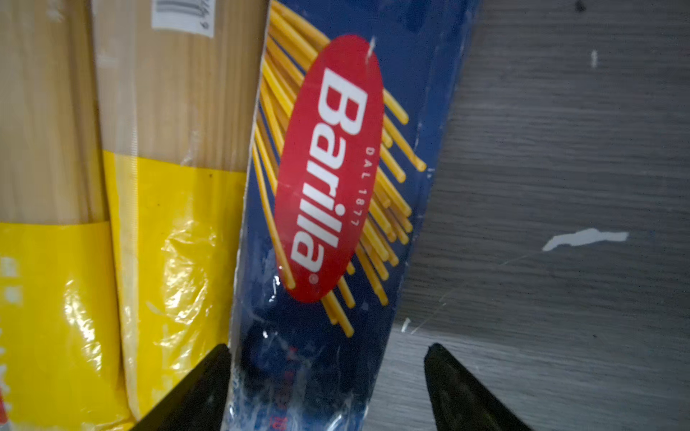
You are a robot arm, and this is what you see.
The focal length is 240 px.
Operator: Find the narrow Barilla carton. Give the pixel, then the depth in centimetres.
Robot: <332, 168>, 8 cm
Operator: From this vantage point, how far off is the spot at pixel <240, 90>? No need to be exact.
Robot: 10 cm
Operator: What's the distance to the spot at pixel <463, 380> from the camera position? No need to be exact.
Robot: 7 cm
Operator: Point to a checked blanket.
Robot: no checked blanket in this image
